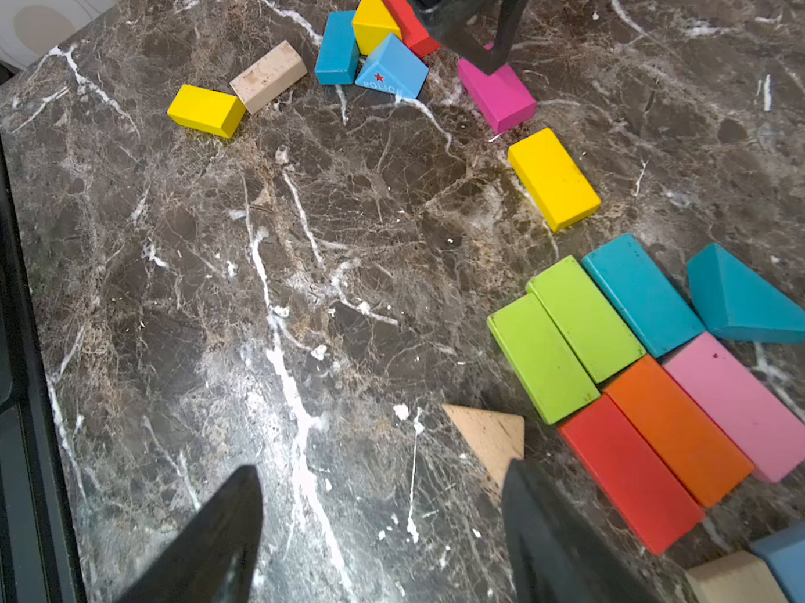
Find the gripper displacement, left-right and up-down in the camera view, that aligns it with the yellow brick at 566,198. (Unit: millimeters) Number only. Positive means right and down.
(+109, -13)
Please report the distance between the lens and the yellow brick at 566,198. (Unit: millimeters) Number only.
238
